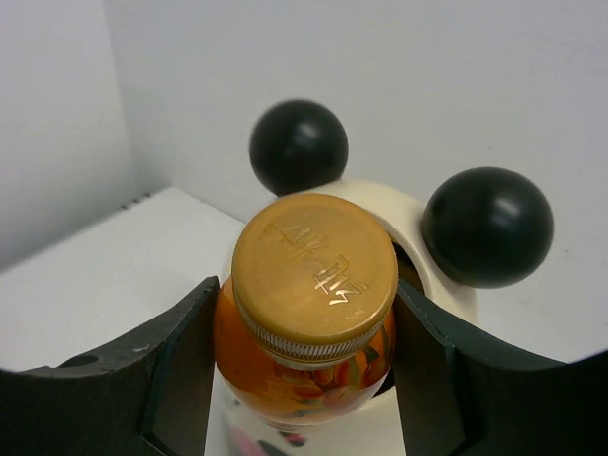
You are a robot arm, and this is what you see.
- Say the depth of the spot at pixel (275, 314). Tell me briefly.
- Close to 8.9 centimetres.
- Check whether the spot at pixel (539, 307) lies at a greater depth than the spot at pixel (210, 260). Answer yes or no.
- No
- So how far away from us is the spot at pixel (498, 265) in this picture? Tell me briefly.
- Somewhere near 21.4 centimetres.
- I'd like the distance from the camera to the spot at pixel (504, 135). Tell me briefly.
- 44.7 centimetres from the camera.
